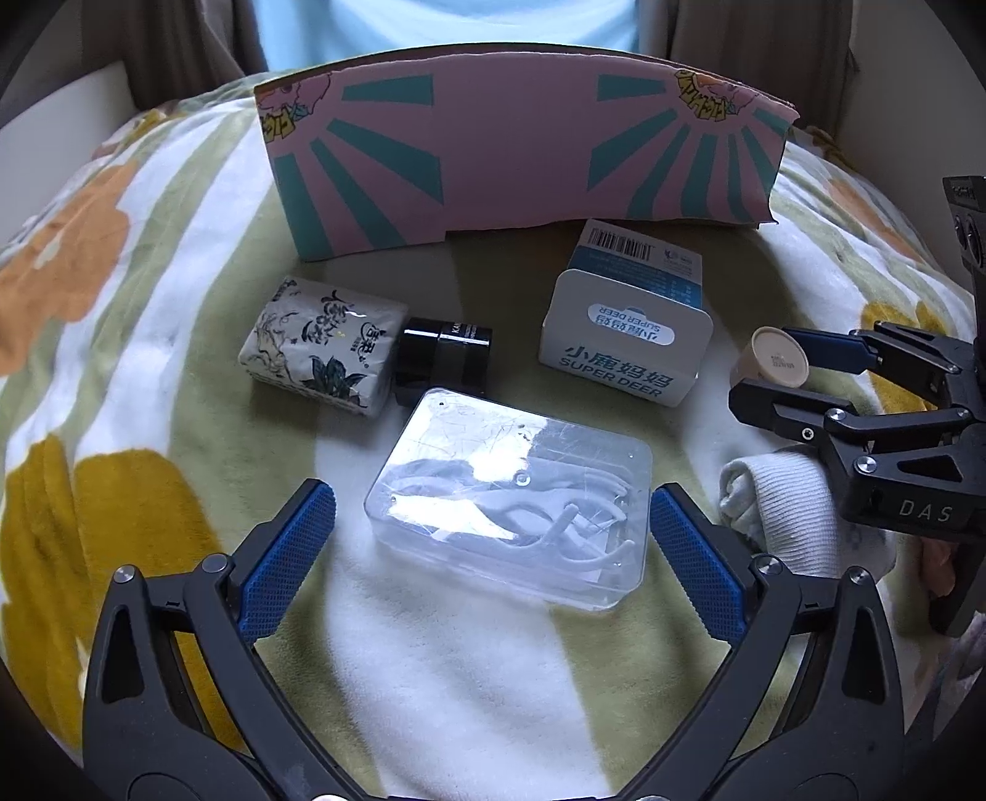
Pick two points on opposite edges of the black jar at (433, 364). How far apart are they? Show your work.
Actual size: about 3.3 cm
Edges: (395, 361), (487, 370)
Size in the image = sqrt((487 - 395)^2 + (370 - 361)^2) = 92 px
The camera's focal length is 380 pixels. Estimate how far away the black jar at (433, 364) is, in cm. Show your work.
Depth = focal length * actual size / size in the image = 380 * 3.3 / 92 = 13.6 cm
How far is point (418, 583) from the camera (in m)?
0.101
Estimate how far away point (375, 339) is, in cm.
13.7
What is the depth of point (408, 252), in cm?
19.1
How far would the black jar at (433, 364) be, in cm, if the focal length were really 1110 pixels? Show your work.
Depth = focal length * actual size / size in the image = 1110 * 3.3 / 92 = 39.8 cm
